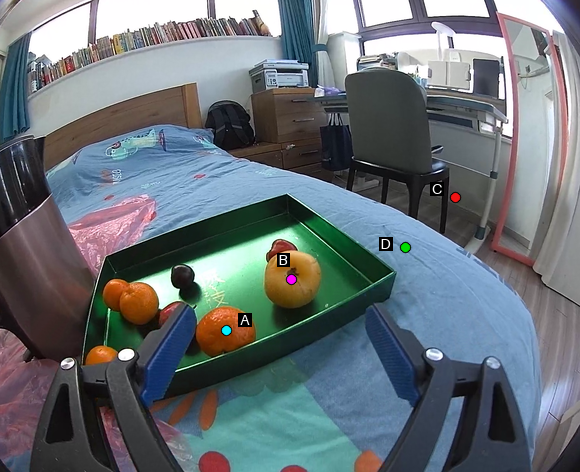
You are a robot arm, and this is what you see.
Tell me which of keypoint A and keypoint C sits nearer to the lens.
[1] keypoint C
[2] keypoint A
[2]
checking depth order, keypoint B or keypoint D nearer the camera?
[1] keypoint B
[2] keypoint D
[1]
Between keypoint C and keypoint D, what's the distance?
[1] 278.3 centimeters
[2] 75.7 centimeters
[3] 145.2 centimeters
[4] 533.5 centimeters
[3]
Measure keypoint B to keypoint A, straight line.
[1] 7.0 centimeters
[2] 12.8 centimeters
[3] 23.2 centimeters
[1]
